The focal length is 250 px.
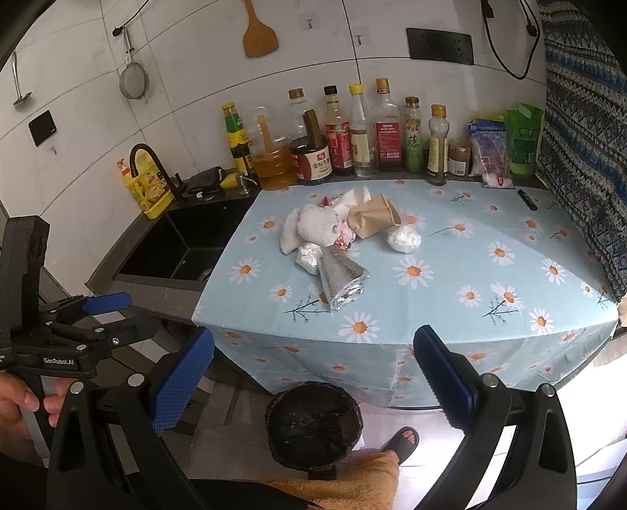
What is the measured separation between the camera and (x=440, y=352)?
0.274ft

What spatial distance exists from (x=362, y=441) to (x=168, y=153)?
1427mm

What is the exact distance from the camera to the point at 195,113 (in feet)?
2.04

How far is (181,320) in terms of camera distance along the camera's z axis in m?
0.42

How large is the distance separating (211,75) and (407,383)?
93.1 centimetres

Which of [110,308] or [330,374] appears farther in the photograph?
[330,374]

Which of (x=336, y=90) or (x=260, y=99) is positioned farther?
(x=260, y=99)

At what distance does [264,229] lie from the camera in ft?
1.76

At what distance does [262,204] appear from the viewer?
0.62 m

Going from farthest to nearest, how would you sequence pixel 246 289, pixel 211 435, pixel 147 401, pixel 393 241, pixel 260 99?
pixel 211 435, pixel 260 99, pixel 246 289, pixel 393 241, pixel 147 401

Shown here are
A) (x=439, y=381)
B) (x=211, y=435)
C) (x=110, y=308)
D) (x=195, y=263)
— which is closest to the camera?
(x=439, y=381)

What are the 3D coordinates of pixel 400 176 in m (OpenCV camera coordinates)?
(0.229, -0.208, 0.593)

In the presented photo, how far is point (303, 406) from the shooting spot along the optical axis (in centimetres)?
60.0

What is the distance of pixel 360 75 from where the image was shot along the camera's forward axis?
0.48 metres

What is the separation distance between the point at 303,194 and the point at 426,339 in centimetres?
55.8

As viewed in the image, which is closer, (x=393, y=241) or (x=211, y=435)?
(x=393, y=241)

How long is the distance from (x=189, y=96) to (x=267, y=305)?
0.69 m

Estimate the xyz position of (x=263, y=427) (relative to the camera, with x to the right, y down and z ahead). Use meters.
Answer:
(-0.235, 0.815, 0.930)

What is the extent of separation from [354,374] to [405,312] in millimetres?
178

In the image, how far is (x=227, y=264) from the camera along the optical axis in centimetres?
48.0

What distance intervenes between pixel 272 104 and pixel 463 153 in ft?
1.74

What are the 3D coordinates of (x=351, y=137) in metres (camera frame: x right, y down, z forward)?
(0.094, -0.288, 0.547)

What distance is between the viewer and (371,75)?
18.77 inches
